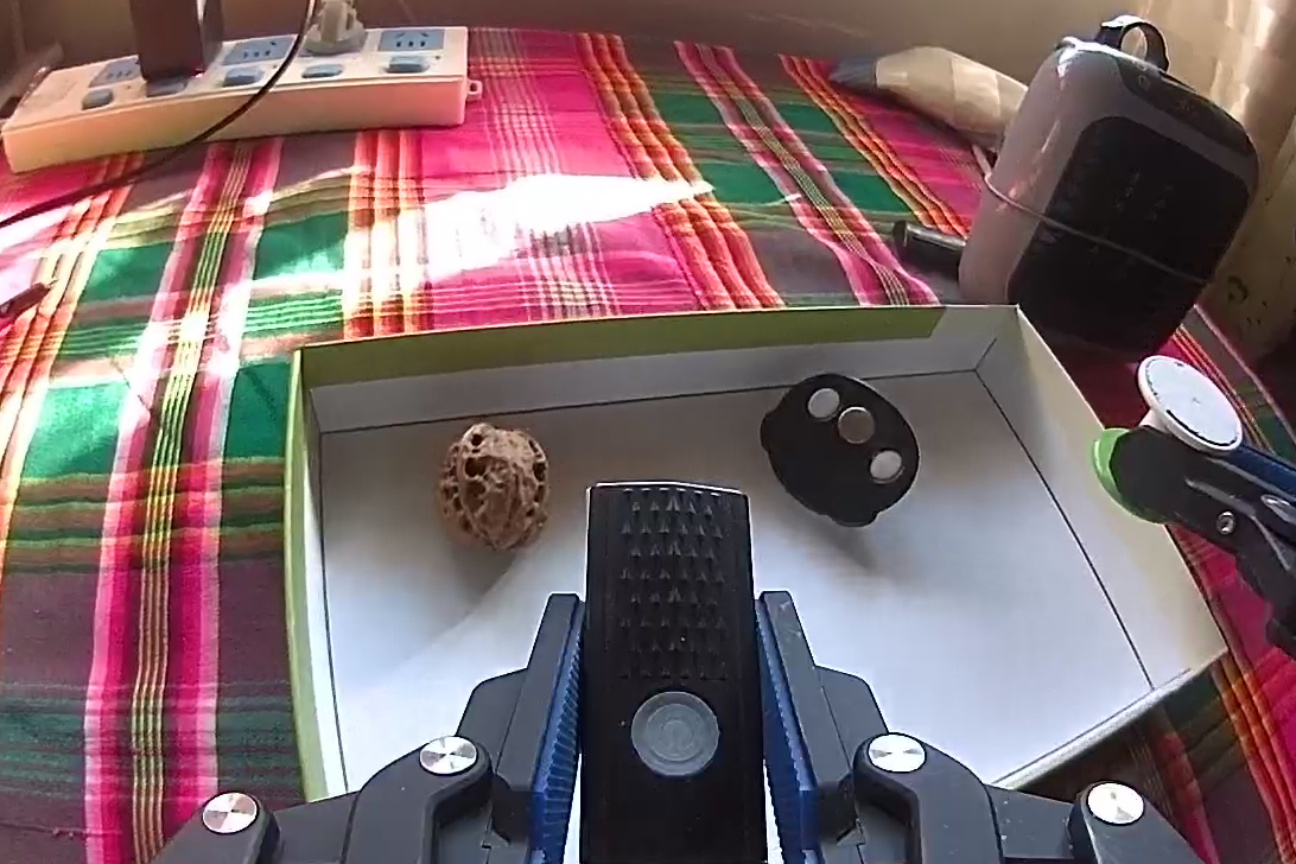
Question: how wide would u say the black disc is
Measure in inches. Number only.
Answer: 1.8

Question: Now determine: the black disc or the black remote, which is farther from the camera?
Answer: black disc

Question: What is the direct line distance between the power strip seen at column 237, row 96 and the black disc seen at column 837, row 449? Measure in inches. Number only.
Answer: 11.9

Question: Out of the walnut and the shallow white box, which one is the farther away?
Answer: shallow white box

